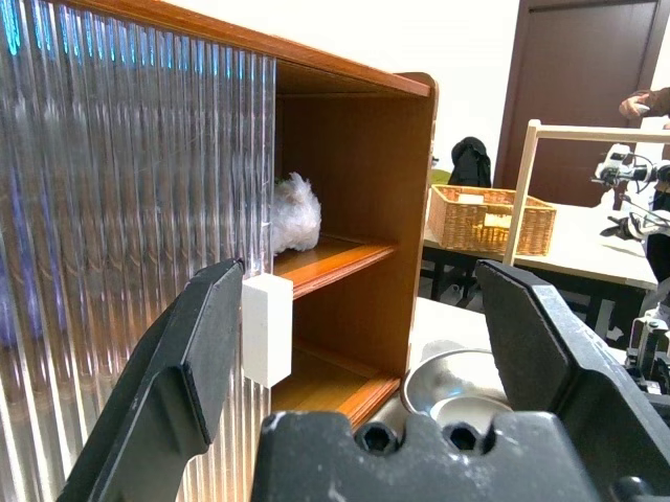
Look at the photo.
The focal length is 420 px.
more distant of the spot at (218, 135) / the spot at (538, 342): the spot at (218, 135)
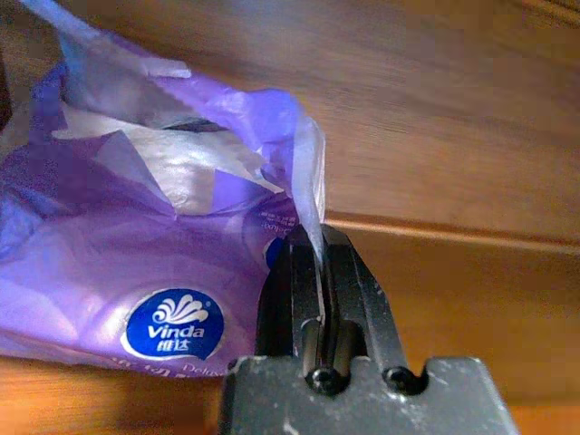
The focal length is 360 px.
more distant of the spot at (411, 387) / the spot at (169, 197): the spot at (169, 197)
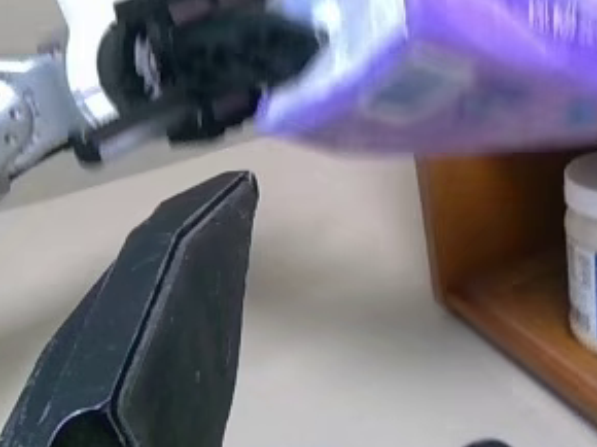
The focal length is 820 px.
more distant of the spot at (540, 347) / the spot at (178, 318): the spot at (540, 347)
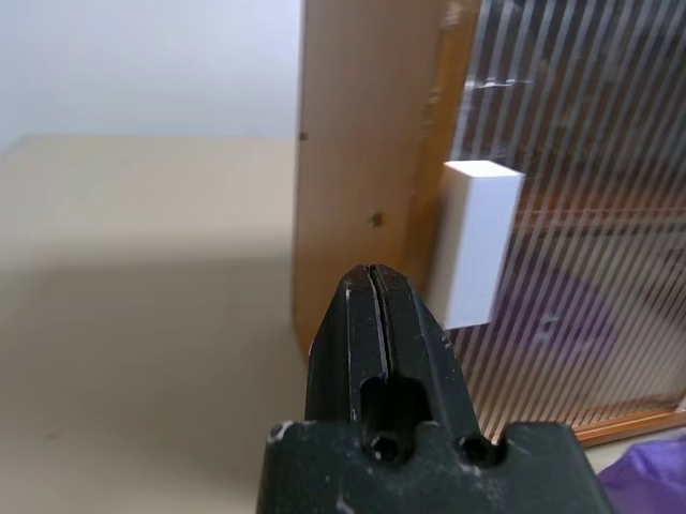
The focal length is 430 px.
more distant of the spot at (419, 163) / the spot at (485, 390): the spot at (485, 390)
